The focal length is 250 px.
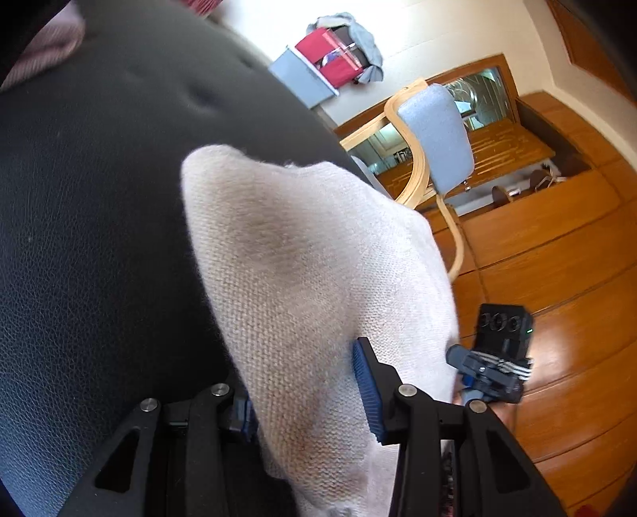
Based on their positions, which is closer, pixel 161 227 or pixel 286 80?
pixel 161 227

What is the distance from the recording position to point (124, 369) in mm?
62

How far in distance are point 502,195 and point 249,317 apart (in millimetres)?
2081

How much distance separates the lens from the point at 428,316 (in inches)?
7.18

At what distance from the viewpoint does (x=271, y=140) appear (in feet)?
0.60

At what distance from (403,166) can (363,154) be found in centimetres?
54.9

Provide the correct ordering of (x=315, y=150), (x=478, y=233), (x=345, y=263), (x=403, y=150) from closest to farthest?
(x=345, y=263)
(x=315, y=150)
(x=478, y=233)
(x=403, y=150)

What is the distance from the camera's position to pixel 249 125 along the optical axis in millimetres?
165

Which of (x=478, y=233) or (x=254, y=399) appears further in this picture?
(x=478, y=233)

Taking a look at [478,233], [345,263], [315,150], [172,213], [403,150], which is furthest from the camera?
[403,150]

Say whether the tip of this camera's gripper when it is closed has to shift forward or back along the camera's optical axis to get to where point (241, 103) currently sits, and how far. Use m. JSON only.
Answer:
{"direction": "forward", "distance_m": 0.035}

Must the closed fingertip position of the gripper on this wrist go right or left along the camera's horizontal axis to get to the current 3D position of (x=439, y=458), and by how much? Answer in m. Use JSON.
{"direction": "right", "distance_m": 0.034}

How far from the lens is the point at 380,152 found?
299.7 cm

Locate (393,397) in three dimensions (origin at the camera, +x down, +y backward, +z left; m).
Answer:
(0.043, -0.079, -0.030)

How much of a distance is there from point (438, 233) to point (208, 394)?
182.7 centimetres

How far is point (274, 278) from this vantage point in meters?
0.10

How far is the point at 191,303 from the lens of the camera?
0.305ft

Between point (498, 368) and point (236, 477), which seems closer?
point (236, 477)

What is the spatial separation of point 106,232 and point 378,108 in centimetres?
260.4

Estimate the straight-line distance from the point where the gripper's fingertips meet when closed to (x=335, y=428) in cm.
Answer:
4.9

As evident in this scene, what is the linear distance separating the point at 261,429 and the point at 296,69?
2052mm

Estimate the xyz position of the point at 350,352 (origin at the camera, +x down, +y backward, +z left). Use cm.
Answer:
(3.7, -11.8, -1.9)

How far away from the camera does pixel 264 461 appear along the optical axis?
84 mm

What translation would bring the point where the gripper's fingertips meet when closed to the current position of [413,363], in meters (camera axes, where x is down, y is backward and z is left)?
(0.024, -0.023, -0.070)

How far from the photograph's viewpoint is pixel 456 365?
17.3 centimetres

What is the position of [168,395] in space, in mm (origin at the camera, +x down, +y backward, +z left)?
(43, -72, 53)

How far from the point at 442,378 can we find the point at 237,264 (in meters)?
0.19
